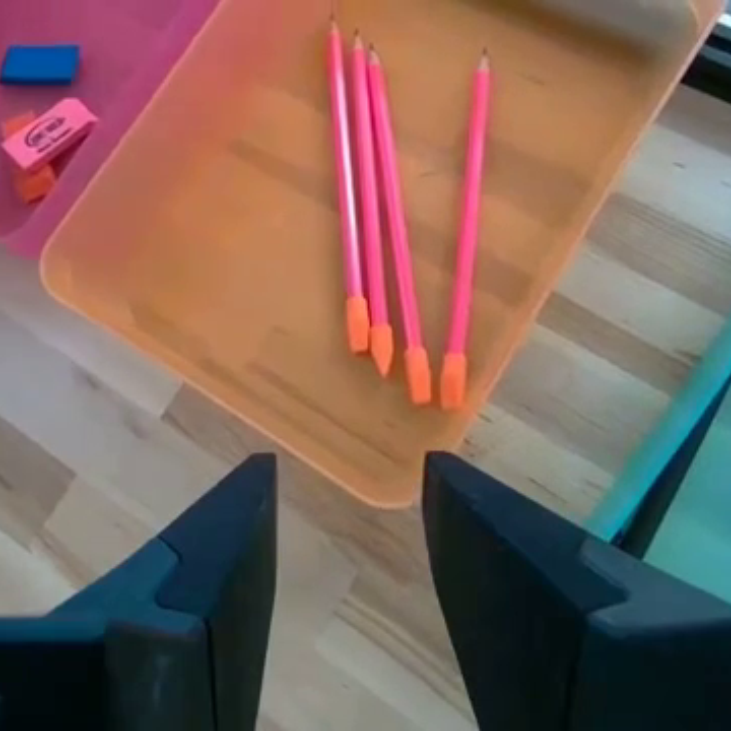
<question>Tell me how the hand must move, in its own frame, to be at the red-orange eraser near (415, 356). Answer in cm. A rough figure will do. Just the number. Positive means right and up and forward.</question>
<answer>4, -5, 19</answer>
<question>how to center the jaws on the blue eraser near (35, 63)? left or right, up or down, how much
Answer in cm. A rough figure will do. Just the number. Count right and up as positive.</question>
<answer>-16, 9</answer>
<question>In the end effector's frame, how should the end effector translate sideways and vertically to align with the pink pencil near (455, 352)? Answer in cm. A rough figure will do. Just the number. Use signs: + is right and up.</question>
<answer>6, -4</answer>
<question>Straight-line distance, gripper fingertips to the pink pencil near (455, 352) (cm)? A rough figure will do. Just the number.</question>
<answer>20</answer>
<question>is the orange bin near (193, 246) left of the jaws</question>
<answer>Yes</answer>
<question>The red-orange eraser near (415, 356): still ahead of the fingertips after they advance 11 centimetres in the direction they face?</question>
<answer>Yes</answer>
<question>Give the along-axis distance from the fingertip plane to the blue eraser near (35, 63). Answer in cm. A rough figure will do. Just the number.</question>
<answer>31</answer>
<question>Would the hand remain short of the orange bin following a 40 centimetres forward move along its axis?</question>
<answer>No</answer>
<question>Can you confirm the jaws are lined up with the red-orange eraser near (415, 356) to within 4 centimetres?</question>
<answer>No</answer>
